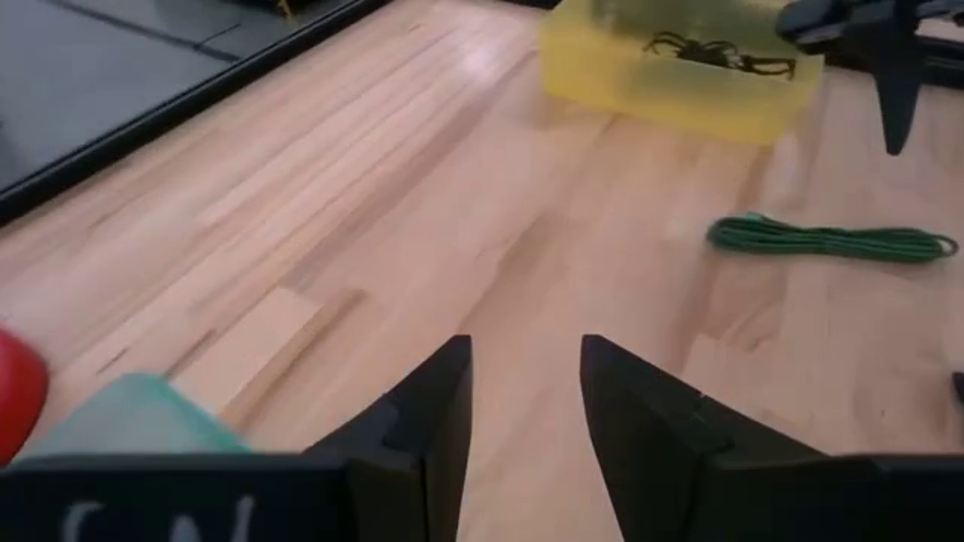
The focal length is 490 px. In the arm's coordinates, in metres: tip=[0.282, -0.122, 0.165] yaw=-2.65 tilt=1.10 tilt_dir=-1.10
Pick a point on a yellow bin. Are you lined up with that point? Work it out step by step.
Yellow bin: at (613, 68)
Where the gripper would land if it went straight down: below the image
Offset right in the image ≈ 0.115 m
Offset up in the image ≈ 0.402 m
Image right, in the arm's axes = (cos(yaw), sin(yaw)) = (cos(-2.65), sin(-2.65)) = (-0.882, -0.472)
Image up, in the arm's axes = (-sin(yaw), cos(yaw)) = (0.472, -0.882)
Move = offset right × image right + offset up × image up = 0.115 × (-0.882, -0.472) + 0.402 × (0.472, -0.882) = (0.088, -0.409) m
New position = tip + move = (0.282, -0.122) + (0.088, -0.409) = (0.370, -0.531) m
Length of the move = √(0.088² + (-0.409)²) = 0.418 m
Lined up (within 0.02 m)? 0.418 ≥ 0.02, so no
